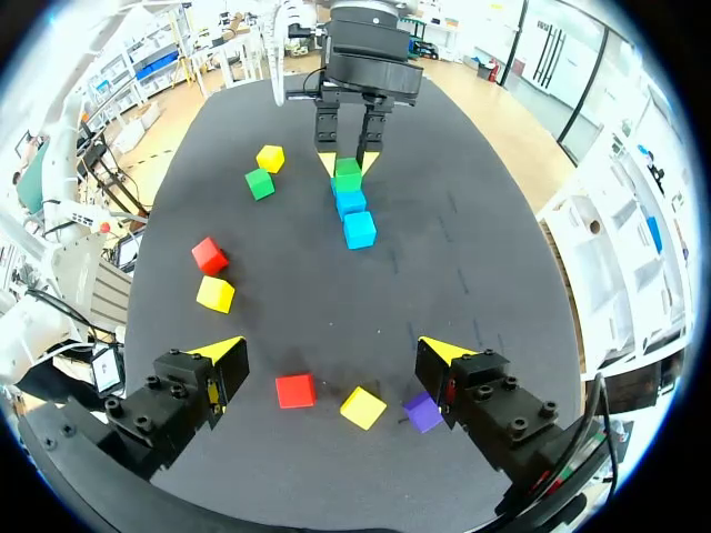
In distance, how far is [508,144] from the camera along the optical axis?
1.609 metres

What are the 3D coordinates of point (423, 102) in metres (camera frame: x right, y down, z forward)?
(0.202, -0.381, 0.453)

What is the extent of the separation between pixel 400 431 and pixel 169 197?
0.482 m

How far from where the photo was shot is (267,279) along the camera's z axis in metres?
0.261

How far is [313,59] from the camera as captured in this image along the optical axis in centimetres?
241.4

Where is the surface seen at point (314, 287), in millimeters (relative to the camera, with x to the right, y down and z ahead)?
(-29, 31, 257)

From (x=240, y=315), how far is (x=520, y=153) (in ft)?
8.133

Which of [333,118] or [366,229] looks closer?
[333,118]

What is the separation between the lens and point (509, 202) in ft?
1.040

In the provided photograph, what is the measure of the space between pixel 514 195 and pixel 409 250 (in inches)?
10.04

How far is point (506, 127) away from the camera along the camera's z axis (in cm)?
177.3

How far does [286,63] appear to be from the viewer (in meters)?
2.374

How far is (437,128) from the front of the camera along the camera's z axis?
0.401 meters

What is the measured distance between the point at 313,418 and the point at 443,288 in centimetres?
20.2

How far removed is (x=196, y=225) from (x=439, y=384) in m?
0.347

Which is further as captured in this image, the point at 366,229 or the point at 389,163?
the point at 389,163

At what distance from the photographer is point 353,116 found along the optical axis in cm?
41.1

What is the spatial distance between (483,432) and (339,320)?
203 millimetres

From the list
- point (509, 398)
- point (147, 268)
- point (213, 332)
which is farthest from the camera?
point (147, 268)

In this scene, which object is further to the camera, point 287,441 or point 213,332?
point 213,332

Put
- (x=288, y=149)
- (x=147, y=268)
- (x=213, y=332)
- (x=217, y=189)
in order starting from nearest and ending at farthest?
1. (x=213, y=332)
2. (x=147, y=268)
3. (x=217, y=189)
4. (x=288, y=149)

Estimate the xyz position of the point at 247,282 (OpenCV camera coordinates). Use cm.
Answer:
(-10.9, 2.8, 25.9)

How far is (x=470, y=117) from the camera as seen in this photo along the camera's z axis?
1.770m
